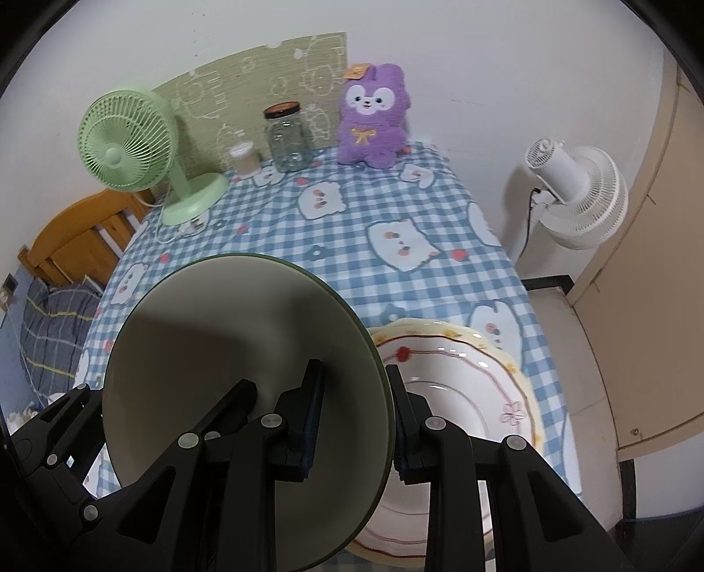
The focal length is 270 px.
Give me the depth of the spot at (234, 229). Answer in mm. Answer in JSON.

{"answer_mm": 417}

Which object, the spot at (517, 122) or the spot at (487, 463), has more distance to the camera? Answer in JSON.

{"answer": "spot at (517, 122)"}

Estimate, in the real 3D scene, the distance from the spot at (213, 162) to the spot at (245, 125). Answer in mm. Answer in JSON.

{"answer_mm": 126}

